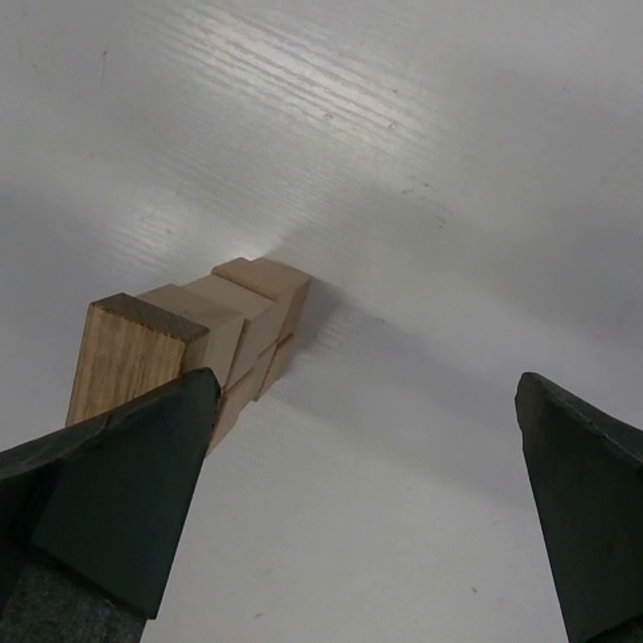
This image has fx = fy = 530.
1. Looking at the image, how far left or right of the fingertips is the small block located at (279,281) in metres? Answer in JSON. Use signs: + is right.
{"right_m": -0.041}
